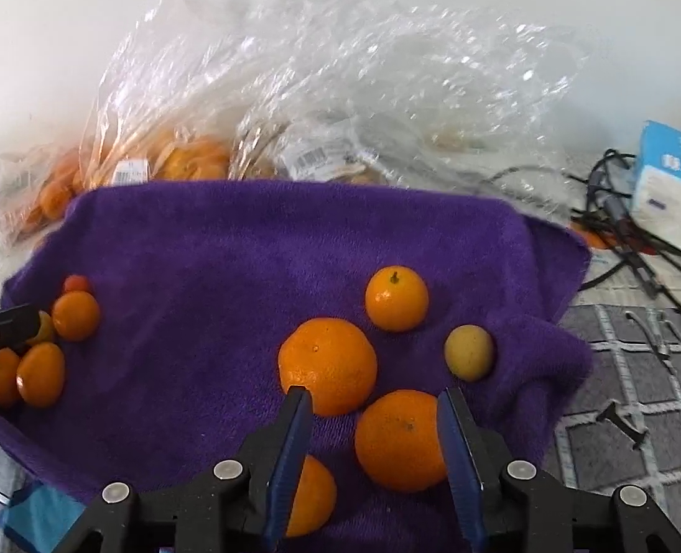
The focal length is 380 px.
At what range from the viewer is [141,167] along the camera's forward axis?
28.8cm

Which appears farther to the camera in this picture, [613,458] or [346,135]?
[346,135]

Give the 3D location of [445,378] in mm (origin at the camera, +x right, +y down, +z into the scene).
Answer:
(49, 48, 169)

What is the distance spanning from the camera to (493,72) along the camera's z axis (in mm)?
230

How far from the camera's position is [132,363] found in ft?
0.629

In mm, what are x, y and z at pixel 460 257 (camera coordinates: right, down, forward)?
(68, -11, 210)

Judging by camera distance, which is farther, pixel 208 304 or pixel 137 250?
pixel 137 250

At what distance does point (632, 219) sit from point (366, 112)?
0.222 meters

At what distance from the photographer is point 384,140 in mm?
254

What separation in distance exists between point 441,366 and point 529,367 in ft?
0.165

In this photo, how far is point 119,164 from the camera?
1.003 feet

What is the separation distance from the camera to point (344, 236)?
9.18 inches

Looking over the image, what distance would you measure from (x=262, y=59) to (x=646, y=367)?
1.165ft

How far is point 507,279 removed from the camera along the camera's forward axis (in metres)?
0.178

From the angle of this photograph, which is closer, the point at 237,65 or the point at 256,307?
the point at 256,307

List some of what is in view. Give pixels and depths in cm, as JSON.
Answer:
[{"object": "pale yellow fruit", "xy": [467, 352], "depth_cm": 15.9}, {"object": "small mandarin", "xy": [397, 298], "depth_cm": 17.4}, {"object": "large orange", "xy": [403, 439], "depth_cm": 12.6}, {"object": "smaller orange", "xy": [313, 495], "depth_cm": 11.9}]

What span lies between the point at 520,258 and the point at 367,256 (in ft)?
0.291

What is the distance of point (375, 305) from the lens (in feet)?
0.592
